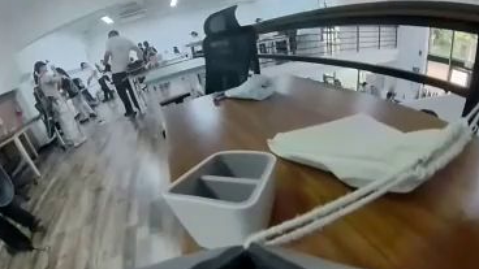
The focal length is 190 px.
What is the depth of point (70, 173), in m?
1.991
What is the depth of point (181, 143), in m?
0.458
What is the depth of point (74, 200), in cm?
151.3
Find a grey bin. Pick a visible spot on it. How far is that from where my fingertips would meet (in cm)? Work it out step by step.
Where the fingertips would meet: at (254, 240), depth ~ 11.0 cm
Grey bin: at (233, 205), depth ~ 15.1 cm
Forward = object depth - fingertip depth = 15.1 - 11.0 = 4.1 cm
Right of the fingertips ~ -1.4 cm
Down from the fingertips ~ -1.0 cm
Total distance = sqrt(forward**2 + right**2 + down**2) = sqrt(4.1**2 + (-1.4)**2 + (-1.0)**2) = 4.4 cm
